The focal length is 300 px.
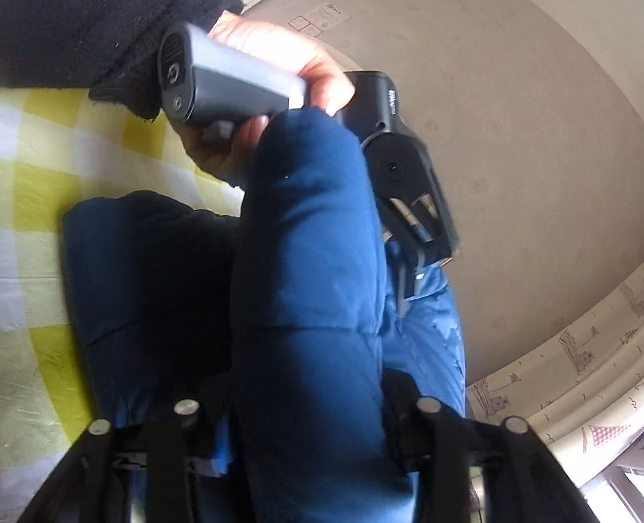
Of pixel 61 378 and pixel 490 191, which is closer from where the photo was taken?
pixel 61 378

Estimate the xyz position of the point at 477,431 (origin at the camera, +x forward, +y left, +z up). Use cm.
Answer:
(6.8, -4.4, -4.7)

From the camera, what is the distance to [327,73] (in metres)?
0.14

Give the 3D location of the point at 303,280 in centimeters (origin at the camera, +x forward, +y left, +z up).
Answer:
(8.8, 0.5, -0.6)

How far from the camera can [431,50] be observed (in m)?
1.28

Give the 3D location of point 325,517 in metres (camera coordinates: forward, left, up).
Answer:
(0.058, -0.002, -0.066)

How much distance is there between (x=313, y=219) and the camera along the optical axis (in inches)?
3.59

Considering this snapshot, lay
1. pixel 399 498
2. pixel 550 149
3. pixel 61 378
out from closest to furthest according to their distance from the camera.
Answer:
pixel 399 498, pixel 61 378, pixel 550 149

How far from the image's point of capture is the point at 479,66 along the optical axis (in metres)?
1.21

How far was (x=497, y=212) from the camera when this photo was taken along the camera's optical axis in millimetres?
1162

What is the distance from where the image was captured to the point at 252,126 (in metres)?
0.12

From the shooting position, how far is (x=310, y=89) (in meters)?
0.14

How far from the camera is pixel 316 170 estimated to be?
95 millimetres

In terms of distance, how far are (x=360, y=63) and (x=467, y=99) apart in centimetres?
59.1

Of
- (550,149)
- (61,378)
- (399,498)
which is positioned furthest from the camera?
(550,149)

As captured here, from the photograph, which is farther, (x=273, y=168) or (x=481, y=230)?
(x=481, y=230)

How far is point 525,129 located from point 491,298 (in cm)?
84.3

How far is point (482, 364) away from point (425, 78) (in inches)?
54.43

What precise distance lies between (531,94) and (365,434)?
1.78m

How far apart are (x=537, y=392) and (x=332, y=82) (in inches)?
43.15

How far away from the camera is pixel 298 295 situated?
0.09m

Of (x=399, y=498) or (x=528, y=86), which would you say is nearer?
(x=399, y=498)

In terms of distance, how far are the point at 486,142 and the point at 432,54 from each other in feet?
1.93
